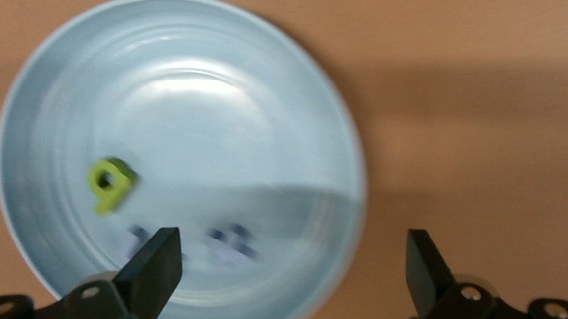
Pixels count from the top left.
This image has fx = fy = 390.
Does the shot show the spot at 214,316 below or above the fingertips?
In the shot, the spot at 214,316 is below the fingertips.
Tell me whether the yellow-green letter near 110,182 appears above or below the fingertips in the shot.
The yellow-green letter near 110,182 appears above the fingertips in the shot.
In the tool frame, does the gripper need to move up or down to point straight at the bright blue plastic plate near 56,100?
Move the gripper up.
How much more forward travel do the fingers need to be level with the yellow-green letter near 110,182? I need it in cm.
Around 6.2 cm to go.
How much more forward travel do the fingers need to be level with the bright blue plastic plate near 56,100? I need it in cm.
Around 5.5 cm to go.
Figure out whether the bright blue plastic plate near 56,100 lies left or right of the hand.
Should be left.
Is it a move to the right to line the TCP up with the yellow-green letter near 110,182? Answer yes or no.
no
